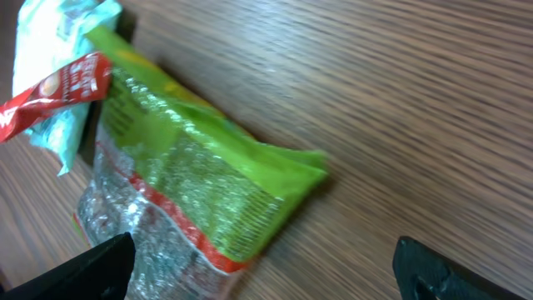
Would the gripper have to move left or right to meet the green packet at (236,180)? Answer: left
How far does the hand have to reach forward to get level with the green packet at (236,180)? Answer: 28mm
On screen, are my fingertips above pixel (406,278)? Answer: yes
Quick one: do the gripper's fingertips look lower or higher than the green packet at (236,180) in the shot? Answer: lower
